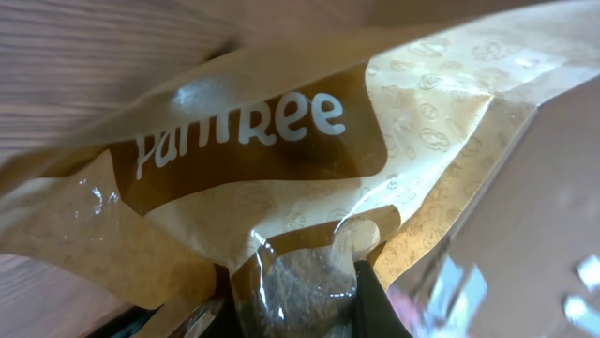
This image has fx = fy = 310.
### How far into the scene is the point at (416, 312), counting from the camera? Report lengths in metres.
~0.928 metres

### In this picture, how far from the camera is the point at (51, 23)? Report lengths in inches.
~10.0 inches

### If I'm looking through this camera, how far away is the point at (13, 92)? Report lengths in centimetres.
~25.3 centimetres

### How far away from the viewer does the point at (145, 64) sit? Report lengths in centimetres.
~33.9 centimetres

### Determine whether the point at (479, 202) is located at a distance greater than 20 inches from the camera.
yes

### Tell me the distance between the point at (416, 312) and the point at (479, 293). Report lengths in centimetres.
~19.1 centimetres

